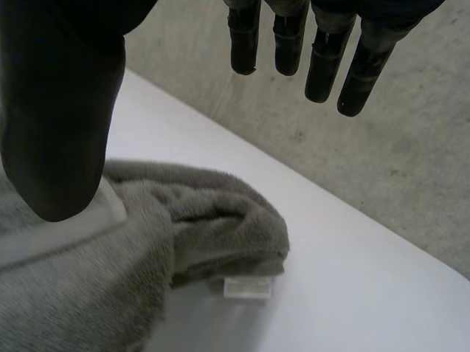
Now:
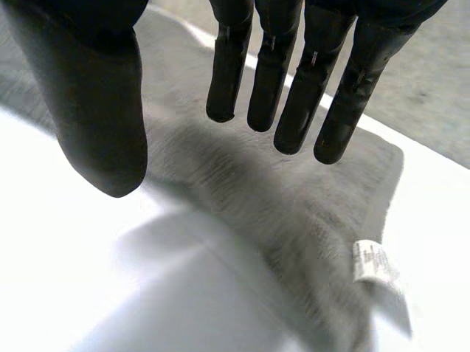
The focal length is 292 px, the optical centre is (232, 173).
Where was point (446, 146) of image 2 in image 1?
[320, 177]
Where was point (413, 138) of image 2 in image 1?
[296, 170]
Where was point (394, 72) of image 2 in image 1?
[279, 114]
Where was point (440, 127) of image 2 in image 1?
[315, 161]
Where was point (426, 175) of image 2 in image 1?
[294, 207]
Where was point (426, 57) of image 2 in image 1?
[301, 104]
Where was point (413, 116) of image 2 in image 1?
[295, 152]
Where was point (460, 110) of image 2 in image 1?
[327, 148]
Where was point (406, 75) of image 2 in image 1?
[288, 117]
